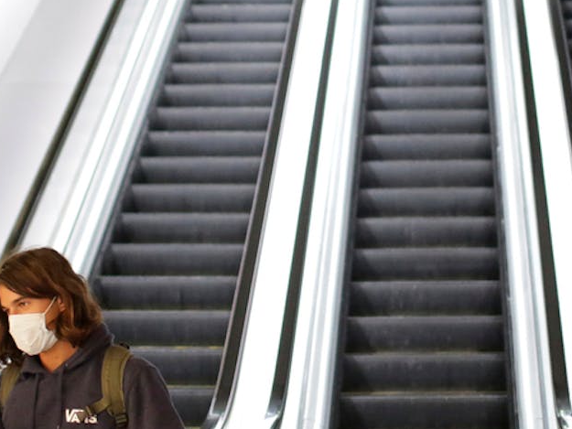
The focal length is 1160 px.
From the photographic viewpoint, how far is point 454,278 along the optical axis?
648cm

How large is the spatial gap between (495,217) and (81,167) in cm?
241

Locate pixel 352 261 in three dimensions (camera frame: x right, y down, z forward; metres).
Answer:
(0.38, 0.26, 6.53)

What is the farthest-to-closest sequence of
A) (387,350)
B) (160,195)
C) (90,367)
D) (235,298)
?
1. (160,195)
2. (387,350)
3. (235,298)
4. (90,367)

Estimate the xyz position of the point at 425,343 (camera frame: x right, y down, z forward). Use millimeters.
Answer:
(718, 666, 5944)

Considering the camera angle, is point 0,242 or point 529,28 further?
point 529,28

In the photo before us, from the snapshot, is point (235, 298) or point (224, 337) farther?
point (224, 337)

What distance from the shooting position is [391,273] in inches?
255

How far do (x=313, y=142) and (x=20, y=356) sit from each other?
3.78 meters

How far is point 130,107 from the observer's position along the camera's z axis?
7.53 m

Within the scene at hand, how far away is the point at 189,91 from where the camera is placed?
8109 millimetres

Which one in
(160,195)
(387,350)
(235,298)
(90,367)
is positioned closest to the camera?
(90,367)

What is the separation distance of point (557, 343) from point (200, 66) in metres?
4.59

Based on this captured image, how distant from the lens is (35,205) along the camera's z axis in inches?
227

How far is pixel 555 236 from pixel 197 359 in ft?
6.03

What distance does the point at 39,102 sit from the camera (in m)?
7.66

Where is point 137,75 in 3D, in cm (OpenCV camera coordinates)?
(-99, -93, 781)

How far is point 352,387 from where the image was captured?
5721 millimetres

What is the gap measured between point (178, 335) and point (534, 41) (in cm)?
323

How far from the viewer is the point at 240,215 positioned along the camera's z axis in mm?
6830

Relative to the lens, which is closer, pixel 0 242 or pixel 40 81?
pixel 0 242

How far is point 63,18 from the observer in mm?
8514

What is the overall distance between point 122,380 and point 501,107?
5.32 m
